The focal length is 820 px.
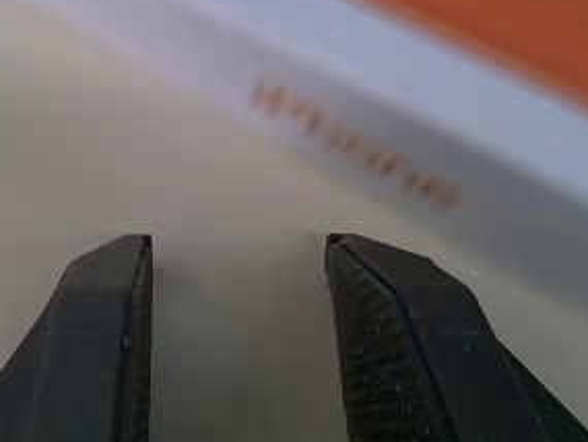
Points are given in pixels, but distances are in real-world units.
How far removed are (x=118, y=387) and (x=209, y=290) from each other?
0.123 feet

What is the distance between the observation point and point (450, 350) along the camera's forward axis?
0.240ft

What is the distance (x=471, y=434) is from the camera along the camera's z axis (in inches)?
2.62

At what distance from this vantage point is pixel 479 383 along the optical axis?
71mm

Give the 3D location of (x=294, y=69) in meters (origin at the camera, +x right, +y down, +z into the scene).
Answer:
(0.000, -0.017, 0.092)

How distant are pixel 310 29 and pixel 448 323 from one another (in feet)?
0.117

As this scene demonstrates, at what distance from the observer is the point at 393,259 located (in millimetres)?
87

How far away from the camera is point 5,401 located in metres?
0.066

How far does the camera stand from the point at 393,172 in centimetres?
9.9

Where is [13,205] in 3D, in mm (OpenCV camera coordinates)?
(-35, -2, 97)

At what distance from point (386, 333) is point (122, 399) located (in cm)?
2.6

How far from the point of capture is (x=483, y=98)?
3.51 inches

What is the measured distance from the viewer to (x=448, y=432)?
0.219ft

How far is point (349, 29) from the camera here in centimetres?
9.1

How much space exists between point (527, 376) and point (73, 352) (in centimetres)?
3.8

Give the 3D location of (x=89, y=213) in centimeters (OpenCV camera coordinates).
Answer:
(-2.6, -0.1, 10.1)

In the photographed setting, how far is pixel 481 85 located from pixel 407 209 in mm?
20

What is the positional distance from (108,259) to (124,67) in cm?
3.4
